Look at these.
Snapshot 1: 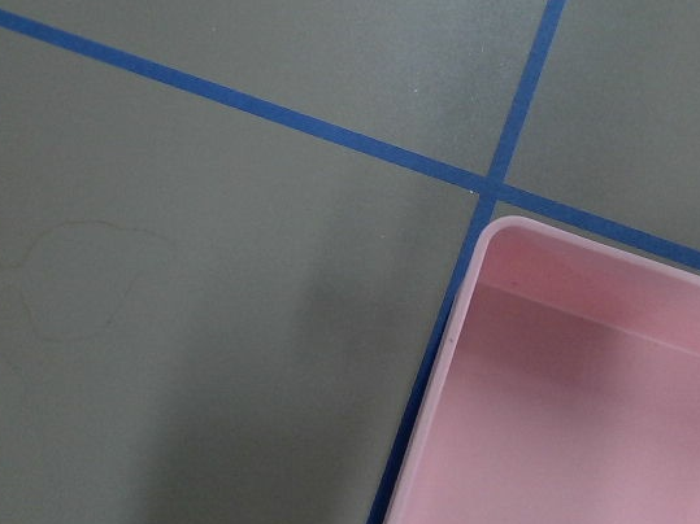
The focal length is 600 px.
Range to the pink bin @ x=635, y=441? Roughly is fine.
roughly 31 cm
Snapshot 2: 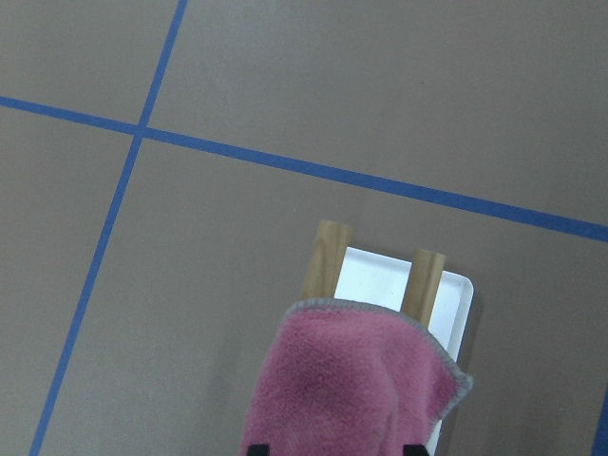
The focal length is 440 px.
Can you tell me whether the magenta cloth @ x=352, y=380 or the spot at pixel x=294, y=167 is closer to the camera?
the magenta cloth @ x=352, y=380
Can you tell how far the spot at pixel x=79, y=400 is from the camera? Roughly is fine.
roughly 38 cm
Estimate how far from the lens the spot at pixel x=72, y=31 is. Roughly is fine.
roughly 45 cm
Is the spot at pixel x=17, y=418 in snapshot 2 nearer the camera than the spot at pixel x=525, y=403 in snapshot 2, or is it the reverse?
the spot at pixel x=525, y=403 in snapshot 2
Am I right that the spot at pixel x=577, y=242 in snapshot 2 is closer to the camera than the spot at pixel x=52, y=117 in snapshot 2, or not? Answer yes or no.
yes
